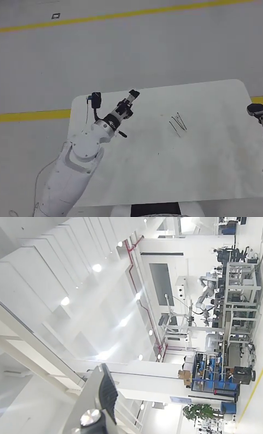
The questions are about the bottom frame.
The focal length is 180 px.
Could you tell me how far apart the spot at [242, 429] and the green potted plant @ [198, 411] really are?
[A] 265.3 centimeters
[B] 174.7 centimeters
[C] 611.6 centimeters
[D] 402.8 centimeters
B
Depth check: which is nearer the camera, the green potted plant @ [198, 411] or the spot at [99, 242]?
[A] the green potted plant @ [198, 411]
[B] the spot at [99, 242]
A
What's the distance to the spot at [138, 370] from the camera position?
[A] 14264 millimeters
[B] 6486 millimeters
B
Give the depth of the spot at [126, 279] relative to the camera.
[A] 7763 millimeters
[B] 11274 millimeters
A
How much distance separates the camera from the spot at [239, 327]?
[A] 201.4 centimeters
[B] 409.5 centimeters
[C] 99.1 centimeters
B
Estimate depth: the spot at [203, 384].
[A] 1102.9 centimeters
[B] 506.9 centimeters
B
